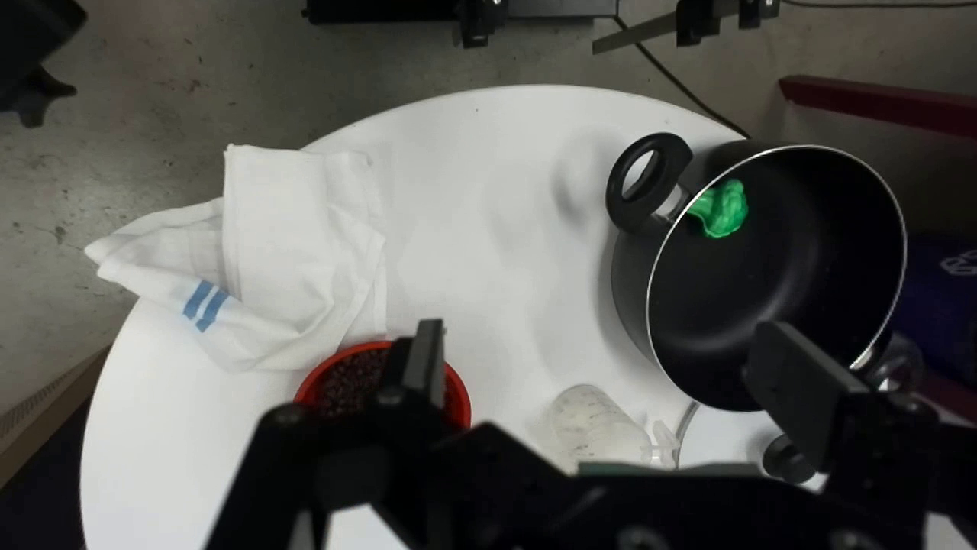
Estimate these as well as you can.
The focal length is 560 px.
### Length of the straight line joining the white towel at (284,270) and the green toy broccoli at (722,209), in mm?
415 millimeters.

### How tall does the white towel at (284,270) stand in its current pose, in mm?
48 millimeters.

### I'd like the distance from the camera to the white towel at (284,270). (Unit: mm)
511 millimeters.

